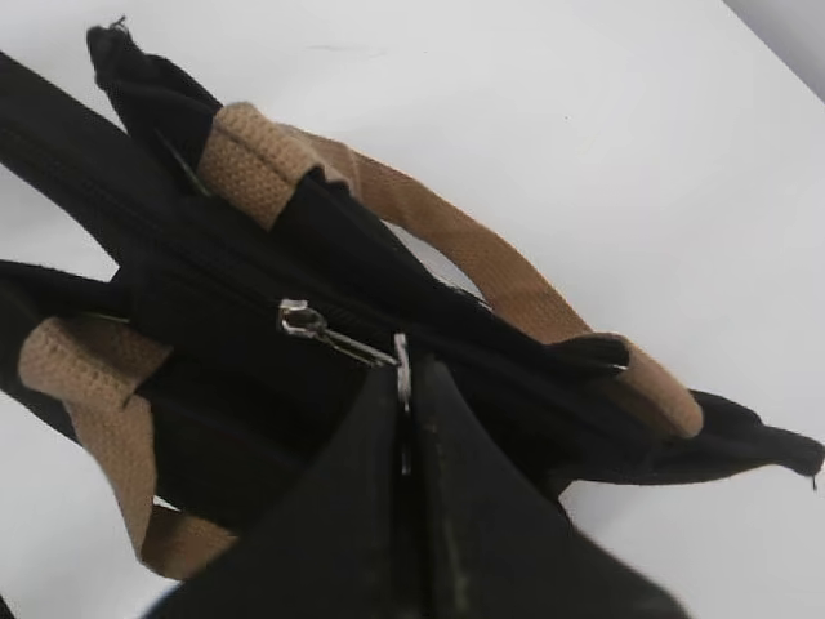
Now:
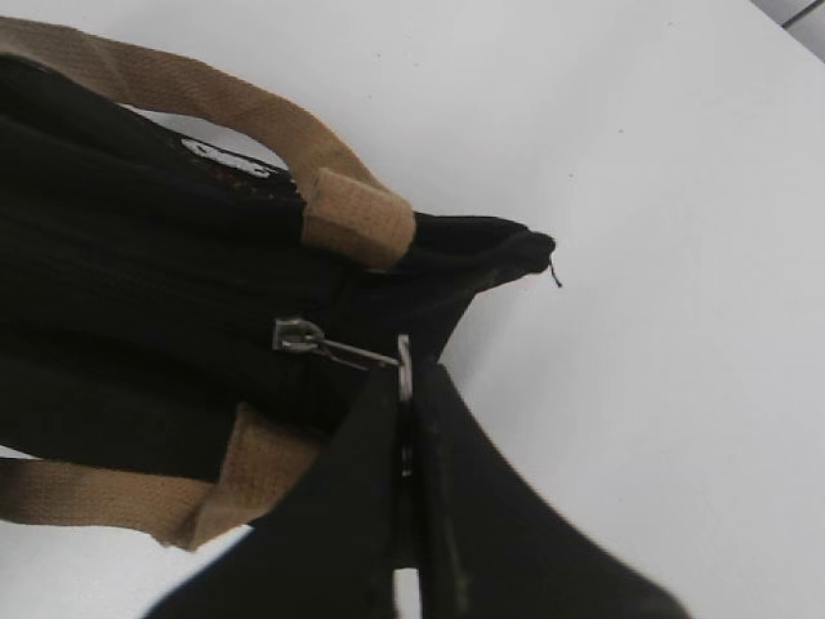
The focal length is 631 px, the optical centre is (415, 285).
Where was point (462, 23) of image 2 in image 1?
[631, 184]
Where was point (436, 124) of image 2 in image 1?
[591, 268]
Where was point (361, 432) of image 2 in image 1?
on the gripper
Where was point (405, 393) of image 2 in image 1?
on the gripper
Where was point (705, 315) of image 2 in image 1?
out of view
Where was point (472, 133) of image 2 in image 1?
[624, 283]
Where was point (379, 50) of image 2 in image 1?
[550, 193]
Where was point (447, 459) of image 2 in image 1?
on the gripper
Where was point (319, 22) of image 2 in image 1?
[502, 159]
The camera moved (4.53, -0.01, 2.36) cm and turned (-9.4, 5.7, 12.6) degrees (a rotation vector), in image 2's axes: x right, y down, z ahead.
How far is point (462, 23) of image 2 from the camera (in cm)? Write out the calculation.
Same point in image 1: (631, 184)
Lens distortion: small
With the camera's turn undone = (631, 184) rotated by (9.4, -5.7, -12.6) degrees = (533, 39)
Disparity in x = 533 - 462 = 71 px
Pixels from centre = 533 - 415 = 118 px
Depth = (focal length * move right - pixels from centre * move ahead) / disparity = (631 * 4.53 - 118 * 2.36) / 71 = (2858.43 - 278.48) / 71 = 2579.95 / 71 = 36.3 cm
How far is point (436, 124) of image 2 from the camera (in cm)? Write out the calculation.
Same point in image 1: (591, 268)
Lens distortion: small
With the camera's turn undone = (591, 268) rotated by (9.4, -5.7, -12.6) degrees = (509, 134)
Disparity in x = 509 - 436 = 73 px
Pixels from centre = 509 - 415 = 94 px
Depth = (focal length * move right - pixels from centre * move ahead) / disparity = (631 * 4.53 - 94 * 2.36) / 73 = (2858.43 - 221.84) / 73 = 2636.59 / 73 = 36.1 cm
